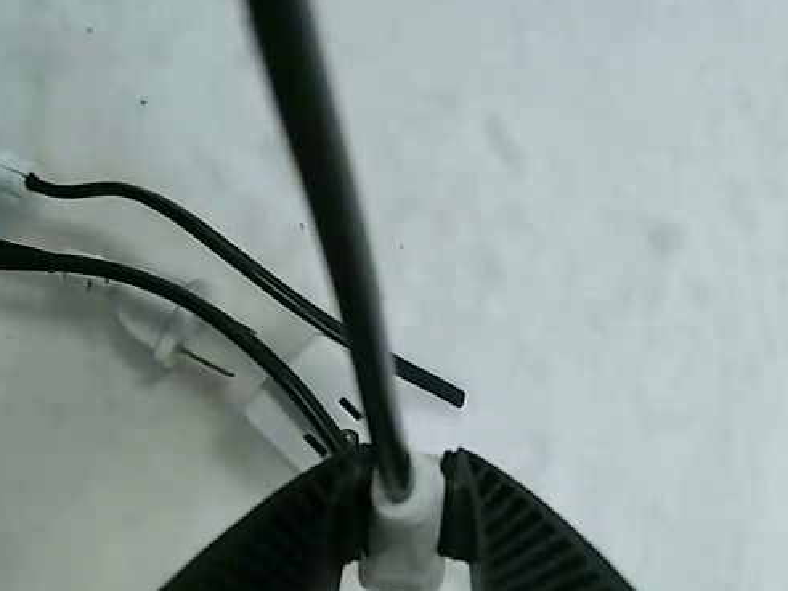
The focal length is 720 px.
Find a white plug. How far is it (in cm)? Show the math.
Position in the image: (397, 545)
Opposite edges: (371, 520), (440, 525)
Apparent size = sqrt((440 - 371)^2 + (525 - 520)^2) = 69 px
Real size ≈ 1.2 cm
Depth = focal length * real size / apparent size = 720 * 1.2 / 69 = 12.5 cm
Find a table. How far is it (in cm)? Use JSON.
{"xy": [686, 232], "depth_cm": 19.9}
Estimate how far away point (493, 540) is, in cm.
10.9
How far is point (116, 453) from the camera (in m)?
0.193
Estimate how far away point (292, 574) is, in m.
0.099
